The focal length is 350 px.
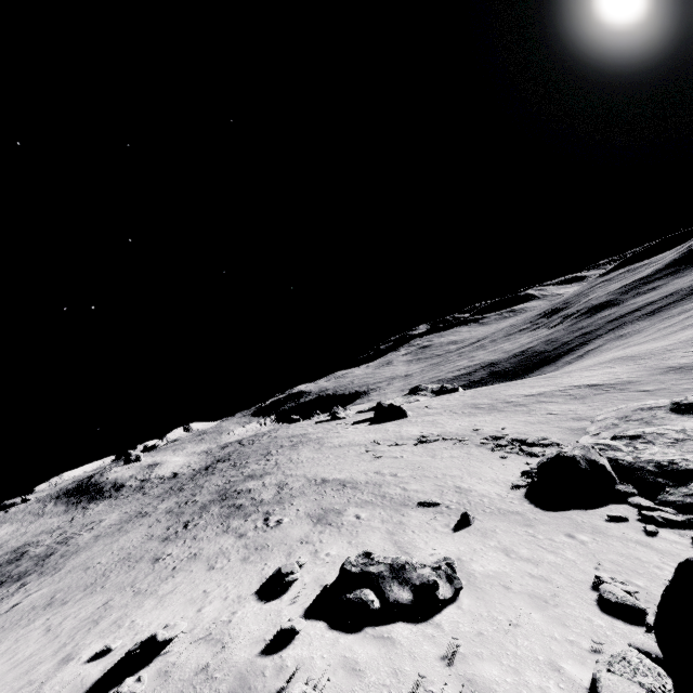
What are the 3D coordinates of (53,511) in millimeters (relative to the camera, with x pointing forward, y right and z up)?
(55281, -46730, -26345)

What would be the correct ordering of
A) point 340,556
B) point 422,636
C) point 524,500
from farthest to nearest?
point 524,500
point 340,556
point 422,636

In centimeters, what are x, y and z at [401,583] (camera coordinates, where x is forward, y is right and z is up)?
(877, 138, -599)

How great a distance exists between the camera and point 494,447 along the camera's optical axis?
27609mm

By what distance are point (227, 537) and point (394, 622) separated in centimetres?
1241

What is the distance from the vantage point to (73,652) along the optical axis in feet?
31.0

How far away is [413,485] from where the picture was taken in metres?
19.8

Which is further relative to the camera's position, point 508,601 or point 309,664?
point 508,601

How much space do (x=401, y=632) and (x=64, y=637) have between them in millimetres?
11259

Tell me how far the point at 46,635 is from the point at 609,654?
1700cm

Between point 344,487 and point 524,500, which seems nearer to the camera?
point 524,500

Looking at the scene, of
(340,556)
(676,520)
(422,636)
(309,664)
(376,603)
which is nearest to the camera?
(309,664)

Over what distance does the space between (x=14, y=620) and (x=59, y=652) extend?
31.1 ft

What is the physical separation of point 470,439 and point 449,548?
20.7 m

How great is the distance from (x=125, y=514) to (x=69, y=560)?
1342 cm

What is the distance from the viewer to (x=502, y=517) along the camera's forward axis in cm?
1430

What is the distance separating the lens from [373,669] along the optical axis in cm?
662

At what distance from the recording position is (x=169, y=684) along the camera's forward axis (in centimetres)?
709

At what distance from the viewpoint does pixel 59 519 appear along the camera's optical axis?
50656mm

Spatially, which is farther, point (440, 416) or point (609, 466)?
point (440, 416)

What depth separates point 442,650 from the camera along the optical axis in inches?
280

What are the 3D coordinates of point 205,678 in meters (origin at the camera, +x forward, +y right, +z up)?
(7.02, -2.86, -6.73)

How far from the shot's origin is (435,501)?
53.5ft
